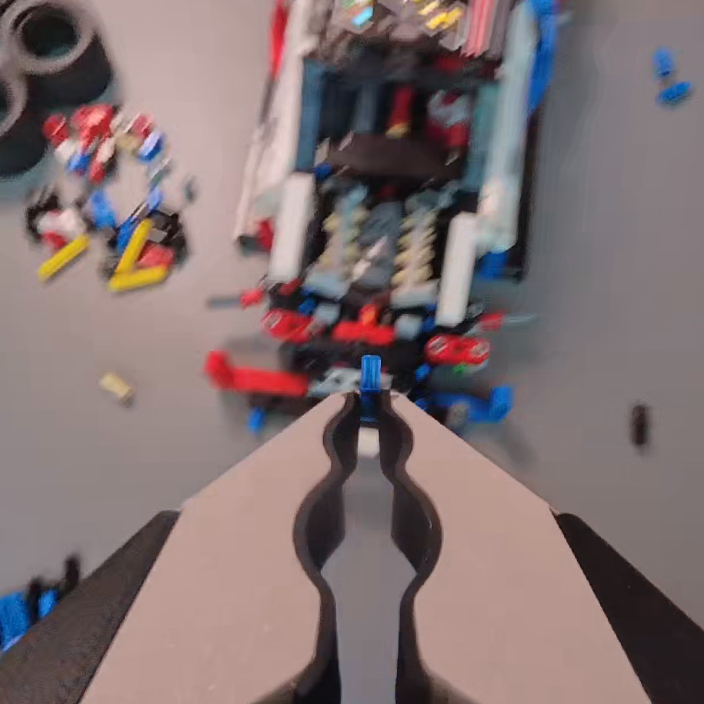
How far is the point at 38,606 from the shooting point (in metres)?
0.226

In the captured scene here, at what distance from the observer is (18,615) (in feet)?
0.733

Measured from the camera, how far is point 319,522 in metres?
0.099

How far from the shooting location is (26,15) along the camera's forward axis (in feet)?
1.014

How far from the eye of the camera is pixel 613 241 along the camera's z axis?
11.30 inches

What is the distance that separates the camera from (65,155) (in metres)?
0.299
